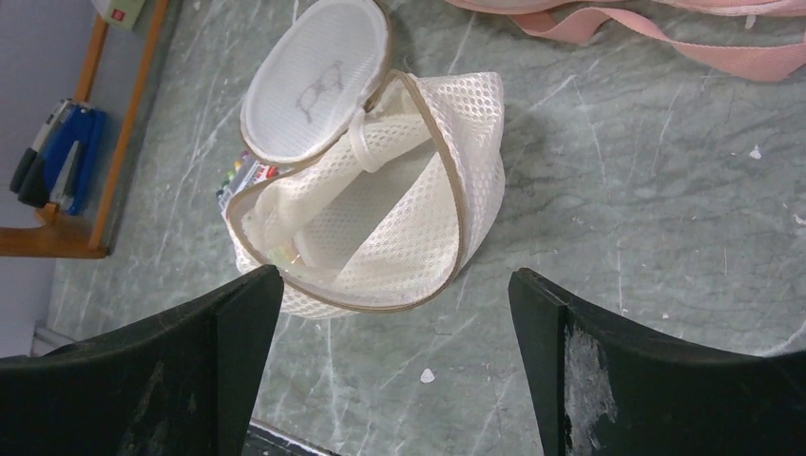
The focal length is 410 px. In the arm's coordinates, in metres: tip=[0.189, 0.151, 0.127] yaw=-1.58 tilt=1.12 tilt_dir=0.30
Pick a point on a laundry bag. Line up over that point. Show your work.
Laundry bag: at (387, 254)
Spot straight below the gripper: (438, 280)
Error right in the image ≈ -0.041 m
Error up in the image ≈ 0.015 m
Image right, in the arm's axes = (cos(yaw), sin(yaw)) = (cos(-1.58), sin(-1.58)) = (-0.009, -1.000)
Image up, in the arm's axes = (-sin(yaw), cos(yaw)) = (1.000, -0.009)
Move = error right × image right + error up × image up = -0.041 × (-0.009, -1.000) + 0.015 × (1.000, -0.009) = (0.015, 0.041) m
Goal = tip + move = (0.189, 0.151) + (0.015, 0.041) = (0.204, 0.192) m
Distance to move = √(0.015² + 0.041²) = 0.044 m
Already lined up (within 0.02 m)? 0.044 ≥ 0.02, so no
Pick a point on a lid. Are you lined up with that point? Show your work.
Lid: at (323, 70)
Spot straight below the gripper: (438, 280)
Error right in the image ≈ -0.152 m
Error up in the image ≈ 0.180 m
Image right, in the arm's axes = (cos(yaw), sin(yaw)) = (cos(-1.58), sin(-1.58)) = (-0.009, -1.000)
Image up, in the arm's axes = (-sin(yaw), cos(yaw)) = (1.000, -0.009)
Move = error right × image right + error up × image up = -0.152 × (-0.009, -1.000) + 0.180 × (1.000, -0.009) = (0.181, 0.150) m
Goal = tip + move = (0.189, 0.151) + (0.181, 0.150) = (0.370, 0.301) m
Distance to move = √(0.181² + 0.150²) = 0.235 m
Lined up (within 0.02 m)? 0.235 ≥ 0.02, so no
